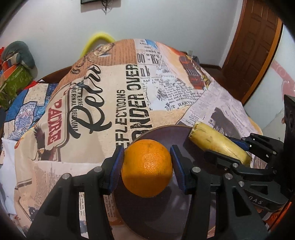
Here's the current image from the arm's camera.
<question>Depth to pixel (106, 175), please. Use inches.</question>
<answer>~2.7 inches</answer>
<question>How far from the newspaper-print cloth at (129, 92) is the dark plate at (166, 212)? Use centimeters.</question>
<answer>~28.2 centimeters</answer>
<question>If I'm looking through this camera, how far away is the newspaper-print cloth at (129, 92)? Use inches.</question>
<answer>~11.7 inches</answer>
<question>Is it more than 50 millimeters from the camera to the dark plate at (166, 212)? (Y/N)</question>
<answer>Y</answer>
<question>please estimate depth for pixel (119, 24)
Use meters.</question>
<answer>~0.864 meters</answer>
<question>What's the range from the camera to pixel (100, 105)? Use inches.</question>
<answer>~10.0 inches</answer>
